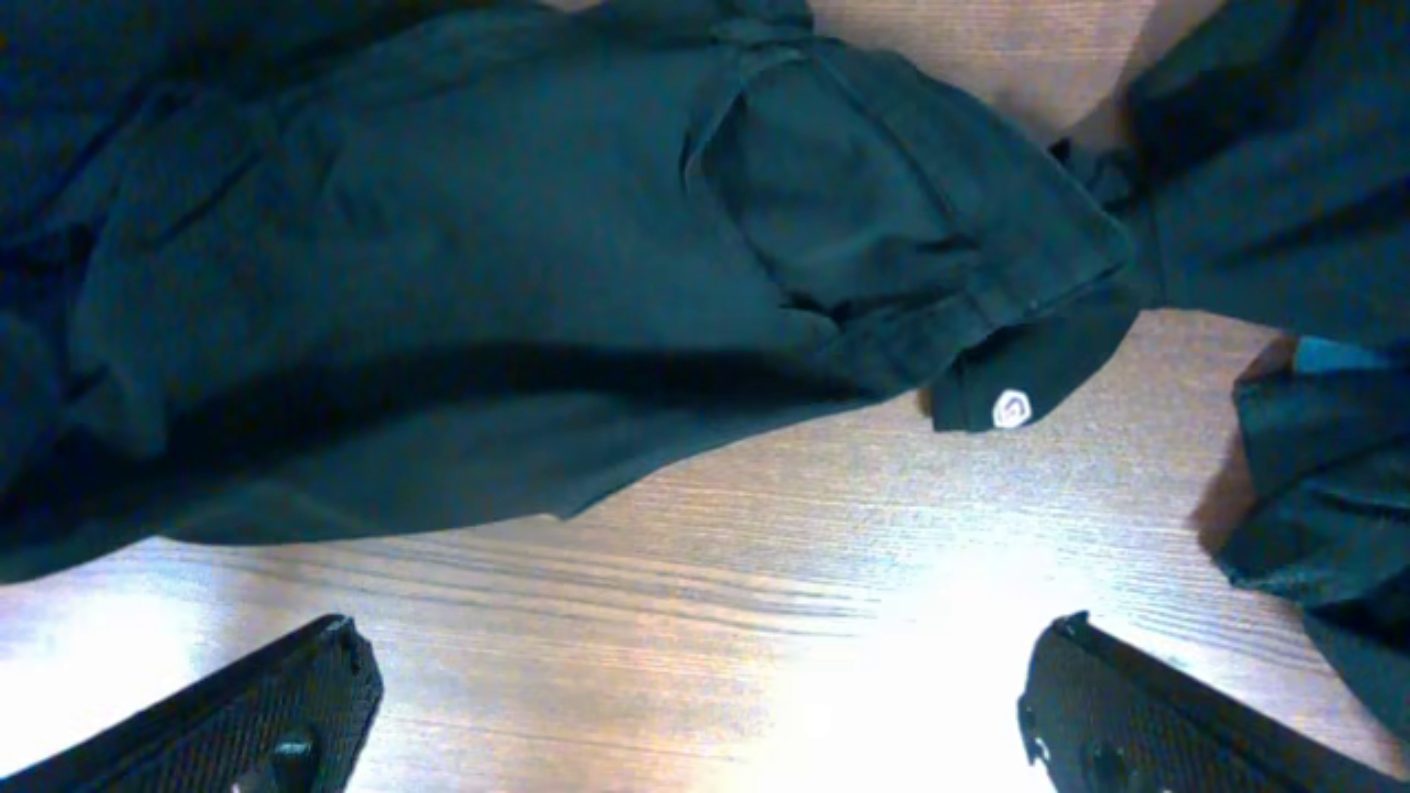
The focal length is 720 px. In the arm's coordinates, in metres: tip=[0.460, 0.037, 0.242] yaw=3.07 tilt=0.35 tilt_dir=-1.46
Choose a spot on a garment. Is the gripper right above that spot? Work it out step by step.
Garment: at (472, 261)
Where the gripper would land: (735, 428)
Offset right in the image ≈ -0.124 m
Offset up in the image ≈ 0.075 m
Image right, in the arm's axes = (cos(yaw), sin(yaw)) = (cos(3.07), sin(3.07)) = (-0.997, 0.072)
Image up, in the arm's axes = (-sin(yaw), cos(yaw)) = (-0.072, -0.997)
Move = offset right × image right + offset up × image up = -0.124 × (-0.997, 0.072) + 0.075 × (-0.072, -0.997) = (0.118, -0.084) m
New position = tip + move = (0.460, 0.037) + (0.118, -0.084) = (0.578, -0.047) m
Distance to move = √(0.118² + (-0.084)²) = 0.145 m
Lined up (within 0.02 m)? 0.145 ≥ 0.02, so no
